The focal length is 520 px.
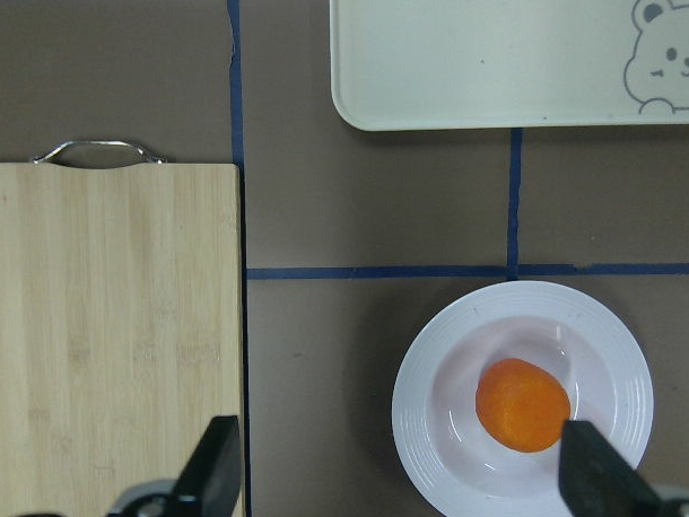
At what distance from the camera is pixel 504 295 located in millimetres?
451

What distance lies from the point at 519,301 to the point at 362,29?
27.7 cm

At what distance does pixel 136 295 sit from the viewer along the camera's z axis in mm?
468

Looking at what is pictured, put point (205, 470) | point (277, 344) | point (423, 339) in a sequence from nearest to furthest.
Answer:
point (205, 470) < point (423, 339) < point (277, 344)

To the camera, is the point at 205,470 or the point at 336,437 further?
the point at 336,437

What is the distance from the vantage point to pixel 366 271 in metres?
0.477

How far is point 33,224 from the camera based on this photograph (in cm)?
46.5

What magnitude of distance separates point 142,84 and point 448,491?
455 millimetres

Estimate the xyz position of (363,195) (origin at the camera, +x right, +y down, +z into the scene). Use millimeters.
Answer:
(17, -57, 475)

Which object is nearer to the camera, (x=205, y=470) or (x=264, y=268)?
(x=205, y=470)

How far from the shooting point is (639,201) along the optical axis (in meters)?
0.478

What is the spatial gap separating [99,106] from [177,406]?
280 mm

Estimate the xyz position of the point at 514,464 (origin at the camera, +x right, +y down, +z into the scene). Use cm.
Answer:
(15.7, 19.1, 48.2)

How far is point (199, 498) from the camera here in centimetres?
11.2

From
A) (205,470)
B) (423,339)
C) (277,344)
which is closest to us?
(205,470)

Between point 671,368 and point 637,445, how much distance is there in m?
0.082

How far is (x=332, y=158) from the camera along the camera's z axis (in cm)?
47.3

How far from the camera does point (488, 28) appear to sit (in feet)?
1.529

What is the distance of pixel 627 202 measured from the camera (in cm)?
47.8

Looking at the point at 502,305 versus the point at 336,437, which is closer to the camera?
the point at 502,305

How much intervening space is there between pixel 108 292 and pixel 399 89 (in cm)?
31.7

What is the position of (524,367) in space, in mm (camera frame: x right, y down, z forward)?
(153, 93, 444)

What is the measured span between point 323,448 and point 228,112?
32.1 cm
